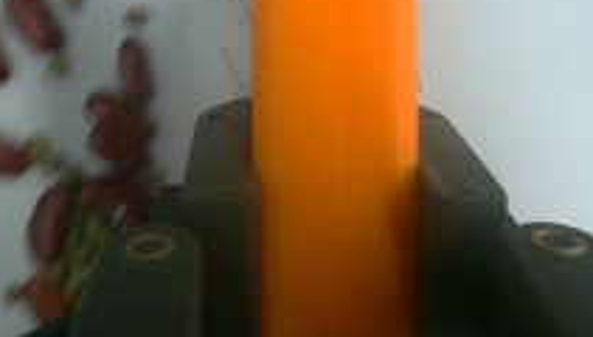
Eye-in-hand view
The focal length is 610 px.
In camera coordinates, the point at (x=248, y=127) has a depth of 8.5 cm.
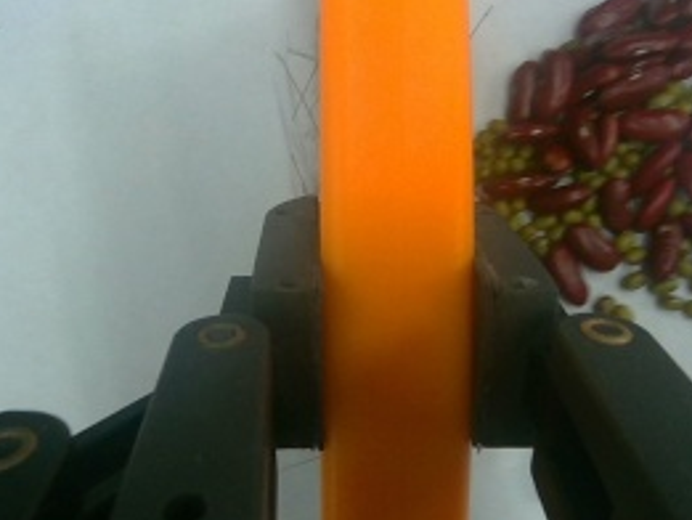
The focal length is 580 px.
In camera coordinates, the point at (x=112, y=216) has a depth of 15.7 cm.
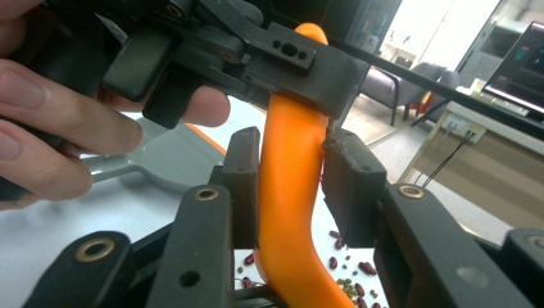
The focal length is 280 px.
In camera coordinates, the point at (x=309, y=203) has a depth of 9.1 cm.
